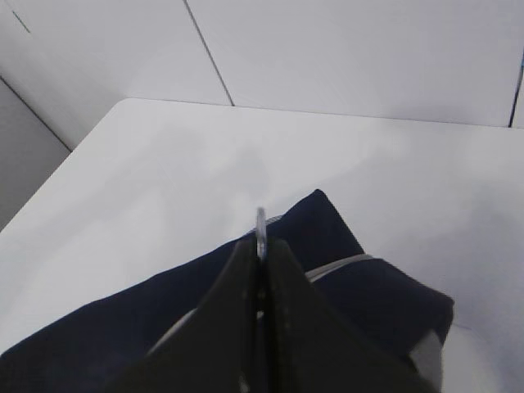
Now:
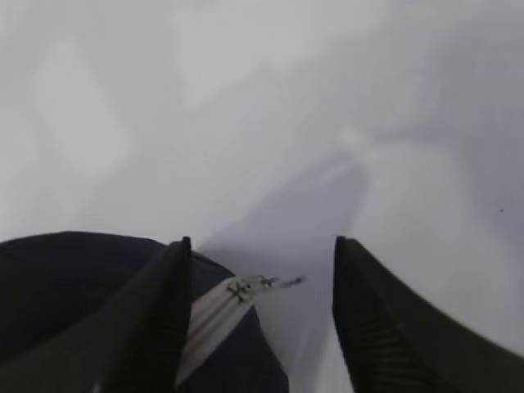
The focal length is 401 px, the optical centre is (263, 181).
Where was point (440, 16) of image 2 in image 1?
[486, 168]
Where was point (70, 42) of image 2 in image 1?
[201, 149]
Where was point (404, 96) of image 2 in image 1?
[462, 216]
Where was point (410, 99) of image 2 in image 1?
[467, 219]
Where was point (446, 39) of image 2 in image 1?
[492, 183]
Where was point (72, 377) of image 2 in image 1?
on the gripper
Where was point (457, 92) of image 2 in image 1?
[501, 219]
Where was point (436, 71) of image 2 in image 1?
[485, 203]
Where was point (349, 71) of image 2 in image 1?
[420, 195]
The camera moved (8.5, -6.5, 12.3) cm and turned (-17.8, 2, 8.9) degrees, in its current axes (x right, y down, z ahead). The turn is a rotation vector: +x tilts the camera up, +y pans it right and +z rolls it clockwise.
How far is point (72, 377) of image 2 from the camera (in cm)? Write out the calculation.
In image 1: it moves with the camera, so can't triangulate
Estimated depth ≈ 5.8 cm
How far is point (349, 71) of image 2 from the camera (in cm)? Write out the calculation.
In image 1: (420, 195)
Lens distortion: small
With the camera's turn undone = (420, 195) rotated by (17.8, -2, -8.9) degrees = (401, 44)
Parallax in x = 401 - 349 = 52 px
Pixels from centre = 401 - 263 = 138 px
Depth = (focal length × move right - pixels from centre × move ahead) / parallax = (401 × 8.5 - 138 × 12.3) / 52 = (3408.5 - 1697.4) / 52 = 1711.1 / 52 = 32.9 cm
